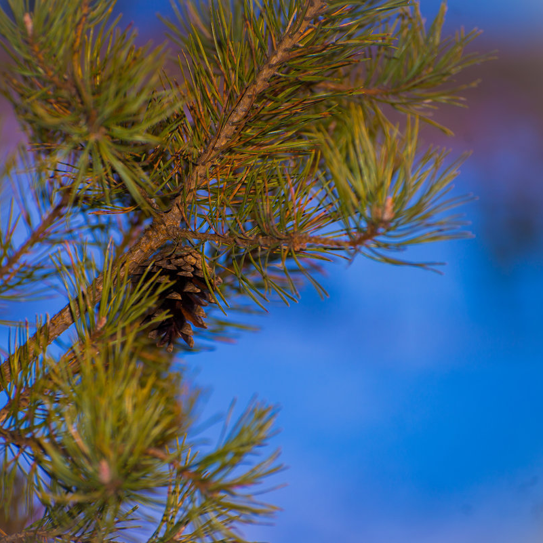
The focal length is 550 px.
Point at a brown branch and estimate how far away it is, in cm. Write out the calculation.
Location: (282, 240)
Opposite edges: (170, 232), (381, 232)
Apparent span = 381 - 170 = 211 px
Actual span ≈ 8.5 cm
Distance from the camera = focal length · actual span / apparent span = 550 · 8.5 / 211 = 22.2 cm
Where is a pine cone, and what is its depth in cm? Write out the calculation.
Location: (179, 295)
Opposite edges: (172, 350), (182, 246)
Apparent span = √((182 - 172)² + (350 - 246)²) = 104 px
Actual span ≈ 4.8 cm
Distance from the camera = focal length · actual span / apparent span = 550 · 4.8 / 104 = 25.4 cm
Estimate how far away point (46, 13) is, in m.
0.198
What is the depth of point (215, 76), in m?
0.256
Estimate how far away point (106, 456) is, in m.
0.193
